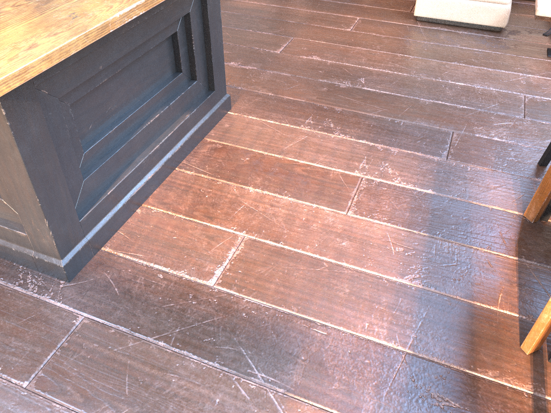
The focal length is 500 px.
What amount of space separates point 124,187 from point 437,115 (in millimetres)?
1976

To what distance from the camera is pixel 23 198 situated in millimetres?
1889

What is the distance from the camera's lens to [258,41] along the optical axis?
400 cm

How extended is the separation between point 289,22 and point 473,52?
1.57 metres

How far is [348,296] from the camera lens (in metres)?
2.08

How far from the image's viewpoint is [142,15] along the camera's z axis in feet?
6.99

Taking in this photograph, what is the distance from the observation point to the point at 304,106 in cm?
323

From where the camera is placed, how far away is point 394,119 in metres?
3.11

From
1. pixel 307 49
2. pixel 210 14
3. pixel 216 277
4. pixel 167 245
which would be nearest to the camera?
pixel 216 277

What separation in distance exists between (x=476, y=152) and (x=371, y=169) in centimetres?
65

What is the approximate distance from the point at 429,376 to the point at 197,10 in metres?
2.08

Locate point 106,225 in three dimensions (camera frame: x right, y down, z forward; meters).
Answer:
(-0.77, 0.09, 2.27)

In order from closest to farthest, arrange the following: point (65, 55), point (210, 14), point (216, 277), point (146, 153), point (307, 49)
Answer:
point (65, 55), point (216, 277), point (146, 153), point (210, 14), point (307, 49)

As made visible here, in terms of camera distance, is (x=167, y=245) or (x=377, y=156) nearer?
(x=167, y=245)

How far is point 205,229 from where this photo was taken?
2.38 metres

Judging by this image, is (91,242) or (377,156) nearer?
(91,242)

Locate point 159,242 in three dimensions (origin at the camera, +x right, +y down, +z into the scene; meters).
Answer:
(-0.53, 0.17, 2.31)

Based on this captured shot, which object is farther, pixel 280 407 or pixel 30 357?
pixel 30 357

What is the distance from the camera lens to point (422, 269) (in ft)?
7.18

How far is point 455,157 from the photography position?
2.80 metres

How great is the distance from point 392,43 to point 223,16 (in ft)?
5.09

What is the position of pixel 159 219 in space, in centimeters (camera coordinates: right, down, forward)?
(-56, 6, 243)

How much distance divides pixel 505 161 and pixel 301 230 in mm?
1283
